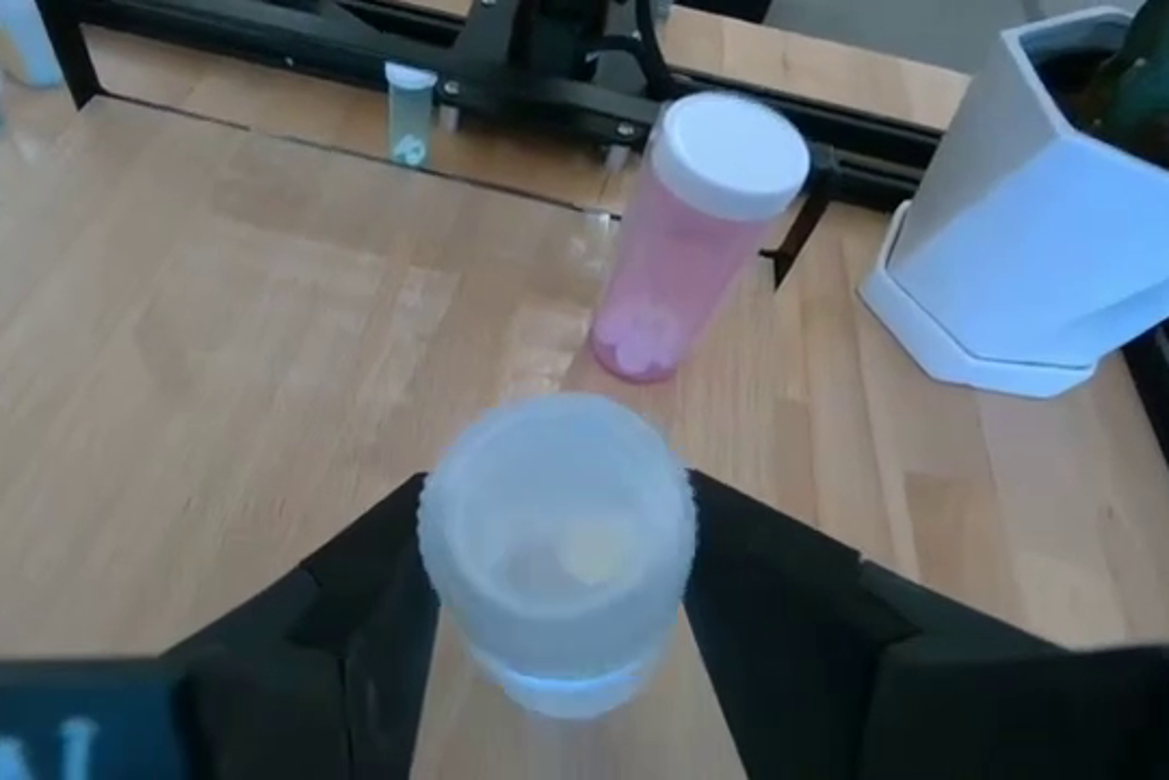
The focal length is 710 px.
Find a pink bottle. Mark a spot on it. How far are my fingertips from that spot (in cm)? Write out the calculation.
Where the fingertips would meet: at (571, 507), depth ≈ 10.9 cm
Pink bottle: at (724, 174), depth ≈ 11.6 cm
Ahead = object depth − fingertip depth = 11.6 − 10.9 = 0.7 cm
Right of the fingertips ≈ 2.6 cm
Down from the fingertips ≈ -5.4 cm
Straight-line distance = √(ahead² + right² + down²) = √(0.7² + 2.6² + (-5.4)²) = 6.0 cm
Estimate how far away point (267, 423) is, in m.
0.148
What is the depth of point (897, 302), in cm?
37.9
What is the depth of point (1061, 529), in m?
0.331
